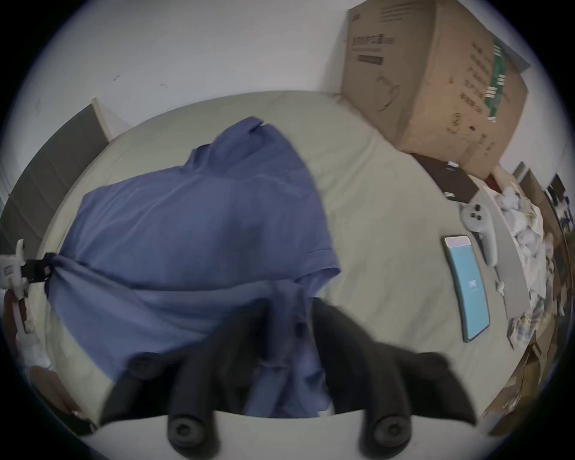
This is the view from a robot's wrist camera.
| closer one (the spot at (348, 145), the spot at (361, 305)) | The spot at (361, 305). |
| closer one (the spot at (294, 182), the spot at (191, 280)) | The spot at (191, 280). |
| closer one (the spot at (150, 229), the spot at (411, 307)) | The spot at (411, 307). |
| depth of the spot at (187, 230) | 18.1 cm. |
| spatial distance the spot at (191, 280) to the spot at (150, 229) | 10.6 cm. |
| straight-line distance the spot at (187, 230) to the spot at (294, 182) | 14.8 cm. |
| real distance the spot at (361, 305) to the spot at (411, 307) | 6.5 cm. |
